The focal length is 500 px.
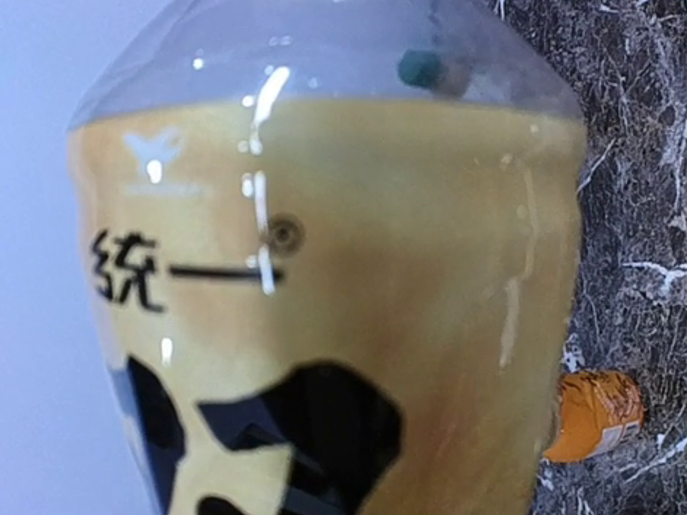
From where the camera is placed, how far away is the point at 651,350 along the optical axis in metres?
0.327

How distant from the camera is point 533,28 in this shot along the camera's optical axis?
18.64 inches

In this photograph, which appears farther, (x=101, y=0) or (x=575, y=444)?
(x=101, y=0)

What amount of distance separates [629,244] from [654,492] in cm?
19.6

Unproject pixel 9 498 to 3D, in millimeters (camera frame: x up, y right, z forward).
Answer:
(-276, -388, 443)

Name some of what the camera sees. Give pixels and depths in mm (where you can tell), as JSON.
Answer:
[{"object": "tall yellowish tea bottle", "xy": [331, 349]}, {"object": "squat orange juice bottle", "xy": [592, 413], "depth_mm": 297}]

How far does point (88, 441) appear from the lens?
1.604 feet

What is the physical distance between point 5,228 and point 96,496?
0.323 metres

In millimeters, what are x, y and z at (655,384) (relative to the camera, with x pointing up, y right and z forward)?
(-93, 236, 318)

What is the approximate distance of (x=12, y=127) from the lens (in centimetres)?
46.0

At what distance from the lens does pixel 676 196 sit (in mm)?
319

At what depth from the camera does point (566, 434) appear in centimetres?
29.2

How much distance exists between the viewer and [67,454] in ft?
1.568

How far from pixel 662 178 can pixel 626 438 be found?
0.652 feet

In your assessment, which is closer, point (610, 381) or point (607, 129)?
point (610, 381)

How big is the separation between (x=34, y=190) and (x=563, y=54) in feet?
1.864

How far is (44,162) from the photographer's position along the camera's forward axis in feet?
1.562

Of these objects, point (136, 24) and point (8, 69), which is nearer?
point (8, 69)
